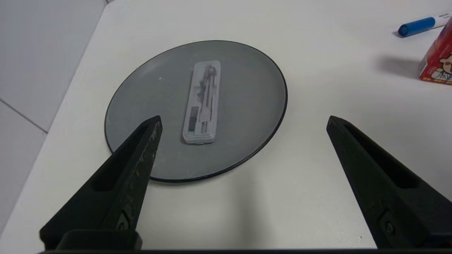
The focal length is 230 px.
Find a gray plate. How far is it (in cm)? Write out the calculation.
Position in the image: (247, 105)
Edges: (105, 140), (285, 83)
Apparent size = √((285 − 105)² + (140 − 83)²) = 189 px
Real size ≈ 21.8 cm
Distance = focal length × real size / apparent size = 230 × 21.8 / 189 = 26.5 cm
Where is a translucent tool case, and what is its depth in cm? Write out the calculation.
Position in the image: (202, 102)
Edges: (188, 100), (217, 103)
Apparent size = √((217 − 188)² + (103 − 100)²) = 29 px
Real size ≈ 3.8 cm
Distance = focal length × real size / apparent size = 230 × 3.8 / 29 = 30.1 cm
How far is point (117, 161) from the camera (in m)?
0.09
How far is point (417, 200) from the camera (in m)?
0.07
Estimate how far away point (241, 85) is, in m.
0.29
